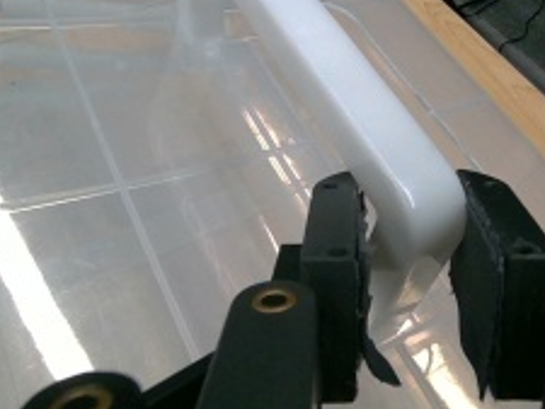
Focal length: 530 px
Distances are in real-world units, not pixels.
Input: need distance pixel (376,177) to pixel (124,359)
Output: Around 200 millimetres.
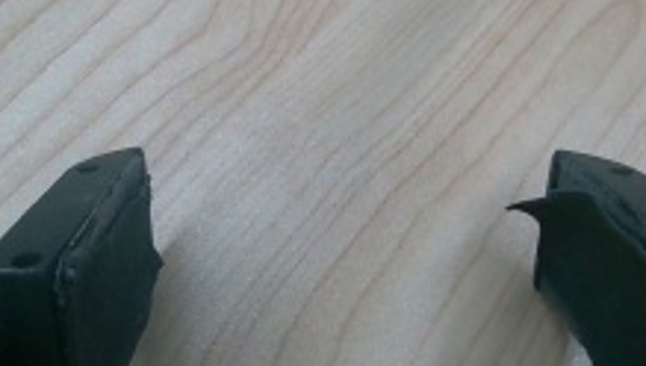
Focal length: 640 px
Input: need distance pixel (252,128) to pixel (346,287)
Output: Around 35 millimetres.
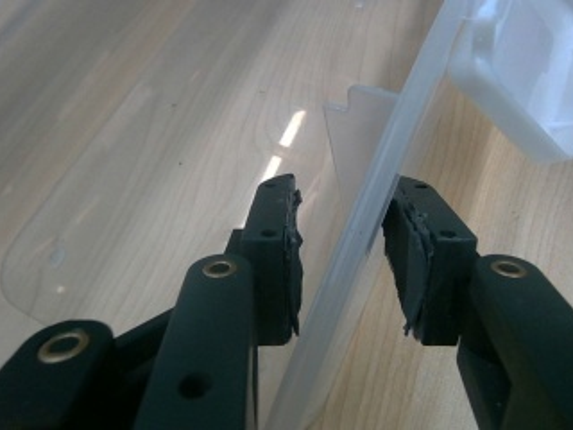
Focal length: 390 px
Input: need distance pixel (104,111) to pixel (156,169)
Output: Around 59 millimetres.
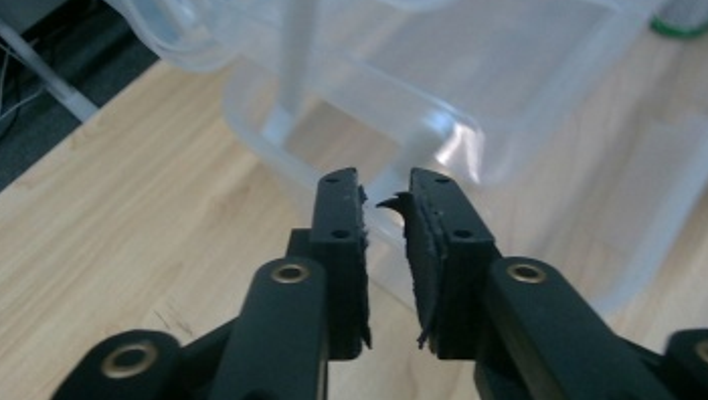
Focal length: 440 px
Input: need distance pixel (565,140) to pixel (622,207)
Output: Around 55 millimetres.
